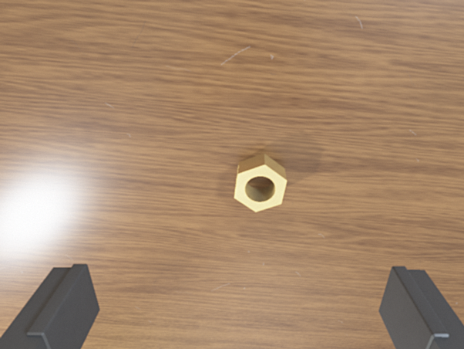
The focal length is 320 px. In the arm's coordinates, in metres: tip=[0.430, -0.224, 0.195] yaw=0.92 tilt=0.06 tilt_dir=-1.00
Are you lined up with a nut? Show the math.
Nut: pixel (261, 194)
Going straight down, the gripper lands at: (245, 155)
Offset right in the picture ≈ 0.011 m
Offset up in the picture ≈ -0.027 m
Picture right, in the arm's axes = (cos(yaw), sin(yaw)) = (cos(0.92), sin(0.92)) = (0.606, 0.796)
Picture up, in the arm's axes = (-sin(yaw), cos(yaw)) = (-0.796, 0.606)
Move = offset right · picture right + offset up · picture up = 0.011 · (0.606, 0.796) + (-0.027) · (-0.796, 0.606) = (0.028, -0.008) m
Target = tip + move = (0.430, -0.224) + (0.028, -0.008) = (0.458, -0.232) m
Length of the move = √(0.028² + (-0.008)²) = 0.029 m
Lined up (within 0.02 m)? 0.029 ≥ 0.02, so no
